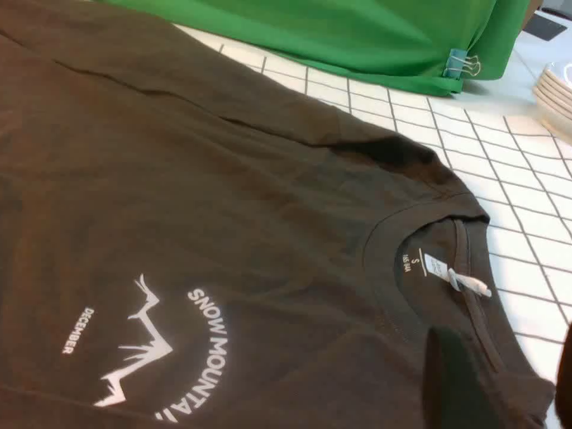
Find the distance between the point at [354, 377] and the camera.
roughly 27 cm
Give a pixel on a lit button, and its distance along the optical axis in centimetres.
no lit button visible
